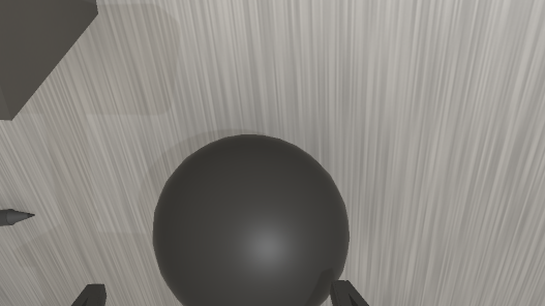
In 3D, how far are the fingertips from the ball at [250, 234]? 18 mm
